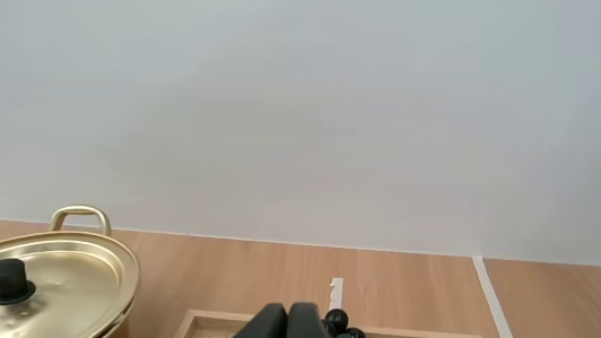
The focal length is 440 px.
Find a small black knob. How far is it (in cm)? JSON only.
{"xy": [11, 285], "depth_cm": 30.8}
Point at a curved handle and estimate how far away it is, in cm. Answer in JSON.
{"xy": [73, 210], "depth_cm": 40.0}
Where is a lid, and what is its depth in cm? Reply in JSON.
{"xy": [57, 287], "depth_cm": 33.1}
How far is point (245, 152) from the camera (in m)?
0.476
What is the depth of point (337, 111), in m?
0.447
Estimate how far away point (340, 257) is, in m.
0.513
